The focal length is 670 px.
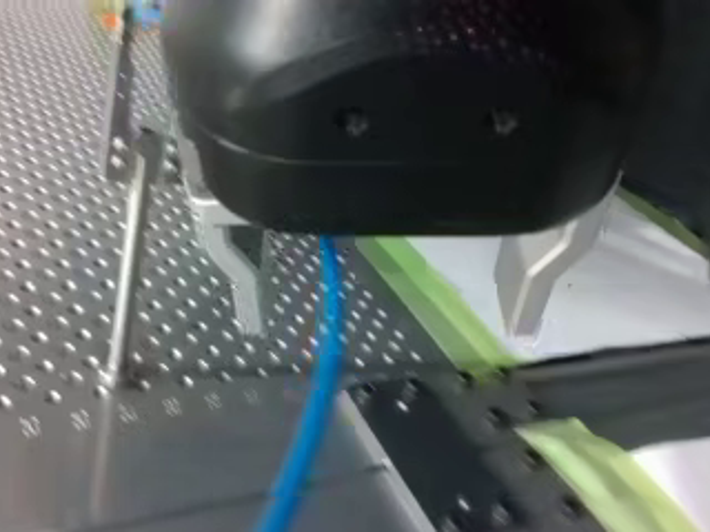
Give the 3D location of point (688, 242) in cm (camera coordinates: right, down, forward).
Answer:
(35.4, -2.4, 73.0)

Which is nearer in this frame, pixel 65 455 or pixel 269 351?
pixel 65 455

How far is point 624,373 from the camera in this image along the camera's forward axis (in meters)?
0.469

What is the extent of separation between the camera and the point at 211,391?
0.326m

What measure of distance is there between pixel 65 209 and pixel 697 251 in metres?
0.615

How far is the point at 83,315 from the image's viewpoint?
34.3cm

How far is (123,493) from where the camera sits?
0.865ft

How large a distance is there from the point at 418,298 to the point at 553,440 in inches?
5.24

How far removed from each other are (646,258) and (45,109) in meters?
0.548

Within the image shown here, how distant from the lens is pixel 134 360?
327 millimetres

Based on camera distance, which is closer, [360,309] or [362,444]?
[362,444]

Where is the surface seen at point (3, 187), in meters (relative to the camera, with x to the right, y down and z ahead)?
(-0.220, -0.049, 0.419)

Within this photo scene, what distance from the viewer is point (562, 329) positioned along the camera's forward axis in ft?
1.593

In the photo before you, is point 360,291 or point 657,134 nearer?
point 360,291

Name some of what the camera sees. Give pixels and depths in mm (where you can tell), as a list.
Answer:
- upright post [125, 275]: 285 mm
- blue cable [322, 366]

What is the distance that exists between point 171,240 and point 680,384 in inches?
14.14

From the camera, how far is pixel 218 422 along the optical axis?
1.018 ft

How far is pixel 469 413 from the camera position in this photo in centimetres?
36.9
